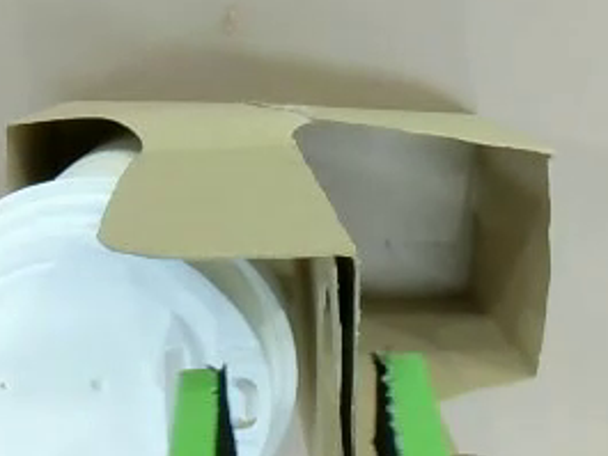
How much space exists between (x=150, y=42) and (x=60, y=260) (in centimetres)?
18.6

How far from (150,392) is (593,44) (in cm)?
26.8

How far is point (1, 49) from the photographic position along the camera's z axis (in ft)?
1.088

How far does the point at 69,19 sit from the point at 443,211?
0.593 ft

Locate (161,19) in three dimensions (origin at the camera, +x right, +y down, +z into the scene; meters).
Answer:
(-0.059, -0.087, 0.335)

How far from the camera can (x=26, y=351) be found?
175mm

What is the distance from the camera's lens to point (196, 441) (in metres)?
0.125

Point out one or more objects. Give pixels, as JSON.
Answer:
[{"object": "upright handle", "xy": [340, 411]}, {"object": "carrier", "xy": [212, 193]}]

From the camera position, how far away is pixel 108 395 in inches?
6.97

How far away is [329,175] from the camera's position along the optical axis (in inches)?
13.90

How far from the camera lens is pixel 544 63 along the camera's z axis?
0.353m

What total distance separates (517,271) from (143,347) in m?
0.186

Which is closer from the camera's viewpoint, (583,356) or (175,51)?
(175,51)

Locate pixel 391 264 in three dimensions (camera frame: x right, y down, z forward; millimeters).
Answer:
(38, 16, 364)

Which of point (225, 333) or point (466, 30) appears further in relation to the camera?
point (466, 30)

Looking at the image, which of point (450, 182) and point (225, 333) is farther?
point (450, 182)

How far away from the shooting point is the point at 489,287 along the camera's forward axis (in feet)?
1.143

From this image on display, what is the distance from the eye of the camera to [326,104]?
1.140 feet
